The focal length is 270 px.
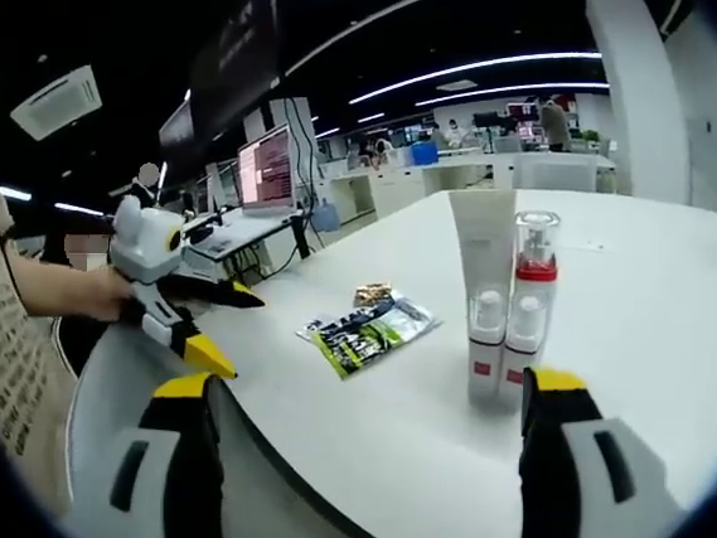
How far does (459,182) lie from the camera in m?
3.093

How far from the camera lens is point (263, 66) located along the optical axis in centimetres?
41.2

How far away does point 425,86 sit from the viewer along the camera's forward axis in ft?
14.081

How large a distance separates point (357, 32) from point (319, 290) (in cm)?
357.5

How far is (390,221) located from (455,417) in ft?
2.418

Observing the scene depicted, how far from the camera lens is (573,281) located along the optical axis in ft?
1.058

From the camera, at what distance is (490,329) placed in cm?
17.9

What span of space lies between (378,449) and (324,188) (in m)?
3.755

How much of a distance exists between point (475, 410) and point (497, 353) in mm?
75

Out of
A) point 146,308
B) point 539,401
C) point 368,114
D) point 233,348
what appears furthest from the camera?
point 368,114

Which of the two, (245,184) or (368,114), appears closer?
(245,184)

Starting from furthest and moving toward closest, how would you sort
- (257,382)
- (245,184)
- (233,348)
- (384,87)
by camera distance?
(384,87)
(245,184)
(233,348)
(257,382)

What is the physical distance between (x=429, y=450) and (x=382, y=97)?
572.3 centimetres

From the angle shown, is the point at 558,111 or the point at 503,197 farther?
the point at 558,111

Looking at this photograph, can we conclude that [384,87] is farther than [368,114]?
No

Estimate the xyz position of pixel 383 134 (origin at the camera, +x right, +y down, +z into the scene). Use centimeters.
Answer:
(48.5, -268.4, 477.0)

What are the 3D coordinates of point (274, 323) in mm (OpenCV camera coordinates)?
(-151, 98, 450)

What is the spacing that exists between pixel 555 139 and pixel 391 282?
3820 millimetres

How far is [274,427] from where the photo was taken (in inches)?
9.55

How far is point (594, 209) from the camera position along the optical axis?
551mm

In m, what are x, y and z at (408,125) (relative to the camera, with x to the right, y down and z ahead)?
(1.007, -2.919, 4.746)

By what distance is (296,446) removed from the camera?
216 mm

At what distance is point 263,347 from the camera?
1.281 ft
